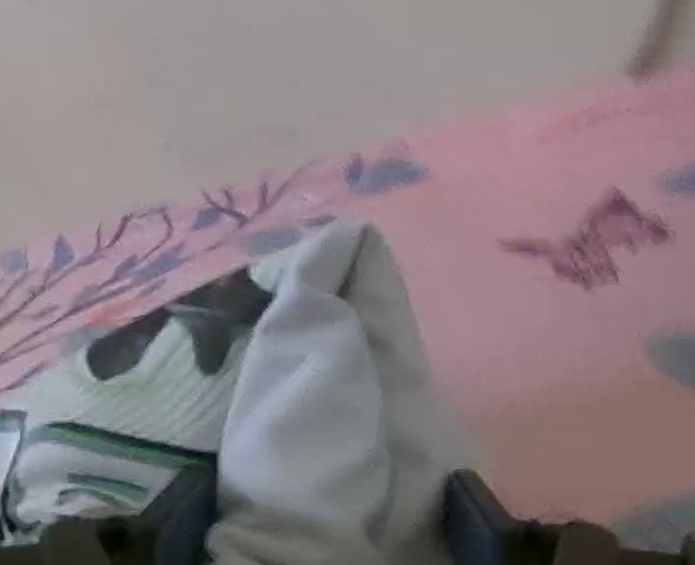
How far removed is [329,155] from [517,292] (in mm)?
228

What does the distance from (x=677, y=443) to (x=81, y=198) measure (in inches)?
19.43

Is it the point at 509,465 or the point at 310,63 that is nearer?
the point at 509,465

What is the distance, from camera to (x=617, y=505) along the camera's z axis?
17.2 cm

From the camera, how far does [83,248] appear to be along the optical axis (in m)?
0.547

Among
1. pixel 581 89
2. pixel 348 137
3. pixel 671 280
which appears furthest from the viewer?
pixel 348 137

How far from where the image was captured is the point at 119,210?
21.69 inches

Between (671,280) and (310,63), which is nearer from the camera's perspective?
(671,280)

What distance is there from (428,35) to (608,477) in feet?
0.970

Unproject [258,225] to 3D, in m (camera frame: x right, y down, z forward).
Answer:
(-0.055, -0.035, 0.448)

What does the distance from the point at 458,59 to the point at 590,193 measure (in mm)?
133

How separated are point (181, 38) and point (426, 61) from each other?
16.2 centimetres

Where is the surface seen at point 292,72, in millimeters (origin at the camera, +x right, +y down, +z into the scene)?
(-34, -132, 443)

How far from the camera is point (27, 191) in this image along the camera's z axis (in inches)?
22.44

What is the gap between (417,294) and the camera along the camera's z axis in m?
0.302

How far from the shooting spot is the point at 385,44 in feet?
1.361

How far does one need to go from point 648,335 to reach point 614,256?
54 mm

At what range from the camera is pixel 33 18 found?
0.471 metres

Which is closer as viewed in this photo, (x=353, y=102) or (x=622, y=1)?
(x=622, y=1)

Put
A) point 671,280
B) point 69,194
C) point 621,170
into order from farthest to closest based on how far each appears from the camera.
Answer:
point 69,194, point 621,170, point 671,280

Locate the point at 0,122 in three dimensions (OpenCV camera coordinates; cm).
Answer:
(-28.1, -13.2, 53.6)

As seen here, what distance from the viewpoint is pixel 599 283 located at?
25.7 cm

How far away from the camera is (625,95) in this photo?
0.370 meters
